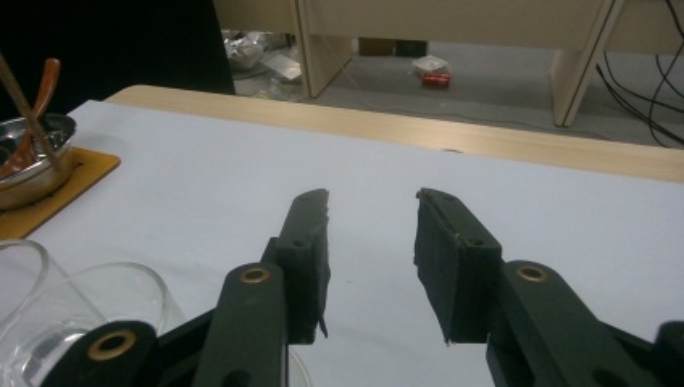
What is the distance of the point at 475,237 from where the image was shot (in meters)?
0.075

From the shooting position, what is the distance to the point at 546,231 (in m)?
0.276

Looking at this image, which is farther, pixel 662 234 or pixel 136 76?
pixel 136 76

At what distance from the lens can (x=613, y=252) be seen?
0.258 metres

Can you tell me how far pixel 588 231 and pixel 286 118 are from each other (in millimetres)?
363

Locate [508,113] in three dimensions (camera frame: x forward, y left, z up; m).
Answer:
(1.641, -0.784, 0.378)

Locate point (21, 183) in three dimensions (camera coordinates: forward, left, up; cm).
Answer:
(31.7, 29.2, 1.0)

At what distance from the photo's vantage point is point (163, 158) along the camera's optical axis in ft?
1.284

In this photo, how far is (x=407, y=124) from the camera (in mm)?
443

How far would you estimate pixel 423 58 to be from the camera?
2.037 metres

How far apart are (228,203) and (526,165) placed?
285 mm

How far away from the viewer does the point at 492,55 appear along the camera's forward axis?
2.123 metres

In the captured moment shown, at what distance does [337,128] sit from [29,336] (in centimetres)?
35.0

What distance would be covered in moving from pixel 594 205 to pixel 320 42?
1.737 meters

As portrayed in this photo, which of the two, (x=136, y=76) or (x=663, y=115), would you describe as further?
(x=663, y=115)

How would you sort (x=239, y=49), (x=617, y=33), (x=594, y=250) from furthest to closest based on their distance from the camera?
(x=239, y=49)
(x=617, y=33)
(x=594, y=250)

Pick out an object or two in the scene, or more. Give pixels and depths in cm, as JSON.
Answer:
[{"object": "metal bowl", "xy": [39, 186], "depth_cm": 33.4}]

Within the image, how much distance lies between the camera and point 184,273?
0.902 feet
